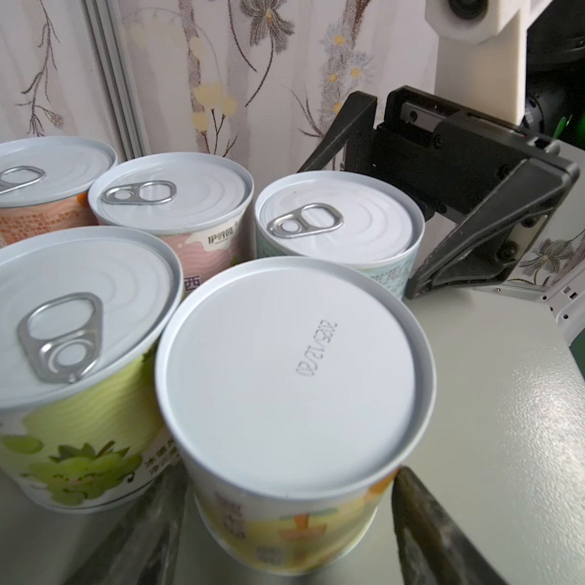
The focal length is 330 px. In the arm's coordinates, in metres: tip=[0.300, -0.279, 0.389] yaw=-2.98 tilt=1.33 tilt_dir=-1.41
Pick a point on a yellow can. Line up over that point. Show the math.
Yellow can: pixel (291, 364)
Going straight down, the gripper lands at: (285, 477)
Error right in the picture ≈ 0.001 m
Error up in the picture ≈ 0.013 m
Picture right, in the arm's axes = (cos(yaw), sin(yaw)) = (cos(-2.98), sin(-2.98)) = (-0.987, -0.161)
Picture up, in the arm's axes = (-sin(yaw), cos(yaw)) = (0.161, -0.987)
Move = error right * picture right + error up * picture up = 0.001 * (-0.987, -0.161) + 0.013 * (0.161, -0.987) = (0.001, -0.013) m
New position = tip + move = (0.300, -0.279) + (0.001, -0.013) = (0.301, -0.292) m
Distance to move = sqrt(0.001^2 + (-0.013)^2) = 0.013 m
Lined up before moving (within 0.02 m)? 0.013 < 0.02, so yes
